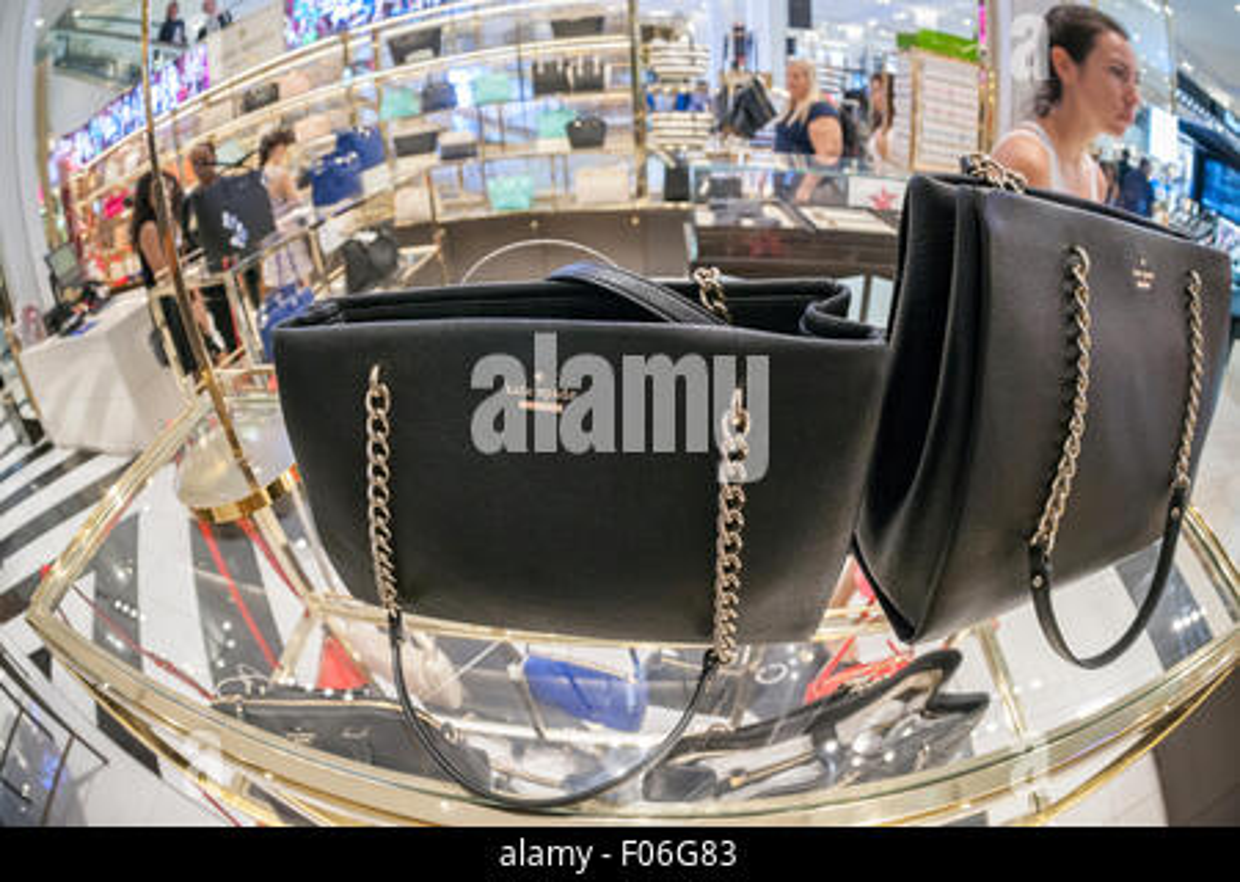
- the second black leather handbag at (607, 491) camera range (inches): 16.5
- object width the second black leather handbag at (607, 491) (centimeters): 32.0
